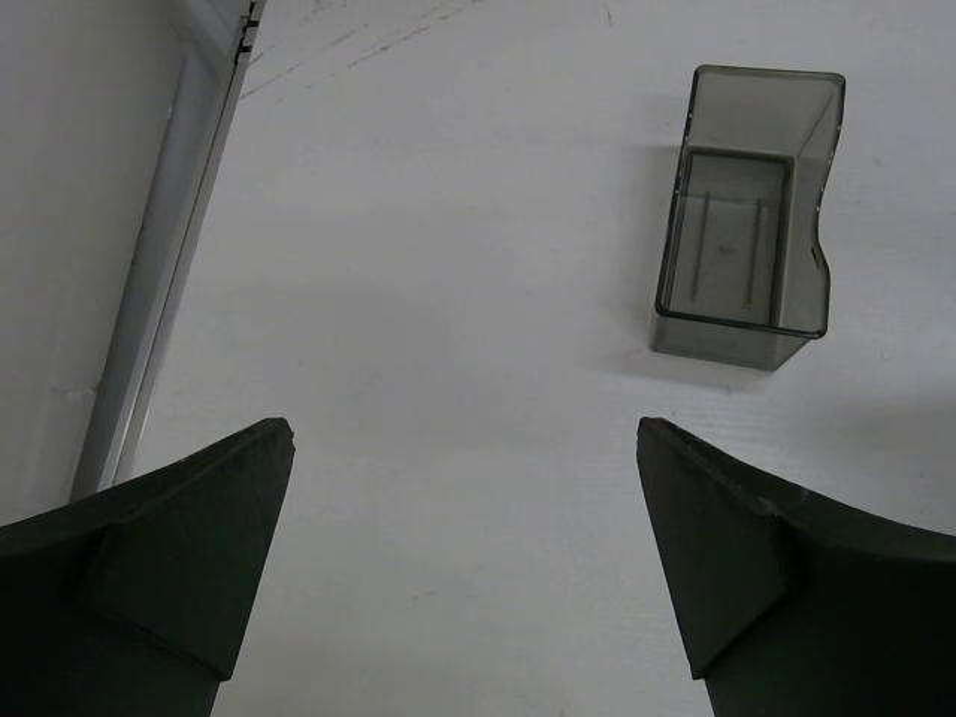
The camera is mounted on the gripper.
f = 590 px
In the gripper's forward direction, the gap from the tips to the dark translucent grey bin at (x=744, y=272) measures one hundred eighty-six millimetres.
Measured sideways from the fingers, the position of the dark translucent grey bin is one hundred sixty-seven millimetres right.
